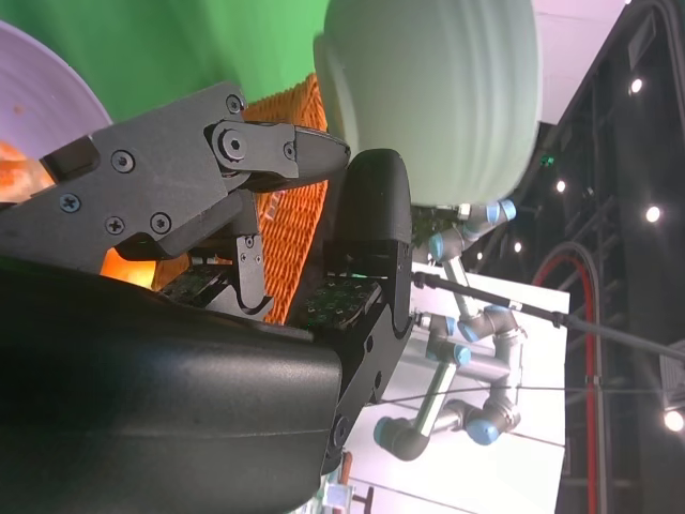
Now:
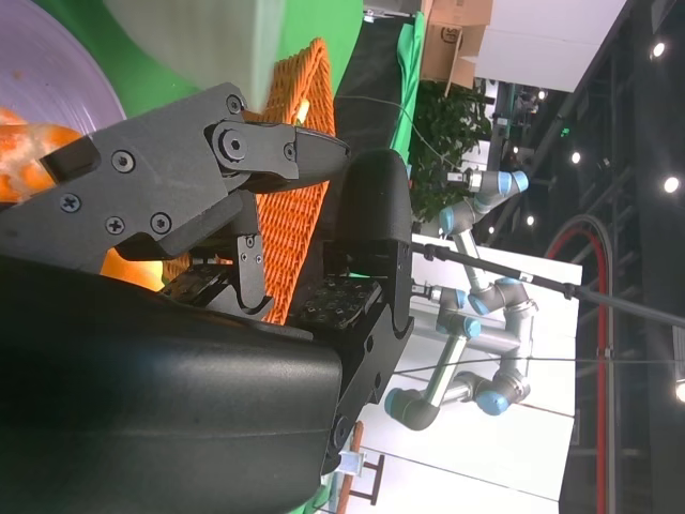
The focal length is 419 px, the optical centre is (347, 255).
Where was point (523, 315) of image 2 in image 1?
[513, 342]
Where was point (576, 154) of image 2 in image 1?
[561, 183]
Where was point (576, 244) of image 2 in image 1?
[562, 271]
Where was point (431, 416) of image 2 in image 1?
[421, 445]
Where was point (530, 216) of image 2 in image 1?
[517, 243]
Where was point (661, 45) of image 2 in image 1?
[639, 81]
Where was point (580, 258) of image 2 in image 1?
[567, 285]
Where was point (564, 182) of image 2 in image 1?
[550, 210]
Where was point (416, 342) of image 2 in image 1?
[406, 369]
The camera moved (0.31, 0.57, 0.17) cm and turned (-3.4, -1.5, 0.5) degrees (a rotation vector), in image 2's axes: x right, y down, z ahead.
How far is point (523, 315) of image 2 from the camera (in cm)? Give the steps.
Same point in image 1: (513, 342)
Lens distortion: small
Without the rotation = (513, 342) rotated by (3.4, 1.5, -0.5) degrees = (525, 316)
Parallax in x = 525 - 523 = 2 px, too small to triangulate
Estimated depth ≈ 176.5 cm
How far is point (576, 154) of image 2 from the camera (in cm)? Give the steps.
Same point in image 1: (561, 183)
Lens distortion: small
Without the rotation = (561, 183) rotated by (3.4, 1.5, -0.5) degrees = (577, 154)
Parallax in x = 577 - 576 = 1 px, too small to triangulate
Estimated depth ≈ 543.3 cm
